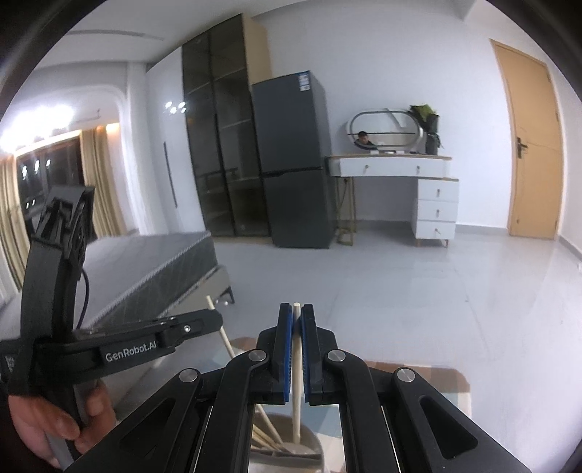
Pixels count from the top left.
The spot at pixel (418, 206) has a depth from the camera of 145 cm.
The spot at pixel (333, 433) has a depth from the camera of 29 cm.
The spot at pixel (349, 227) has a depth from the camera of 206 cm.
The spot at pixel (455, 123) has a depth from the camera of 138 cm.
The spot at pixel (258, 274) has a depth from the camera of 156 cm.
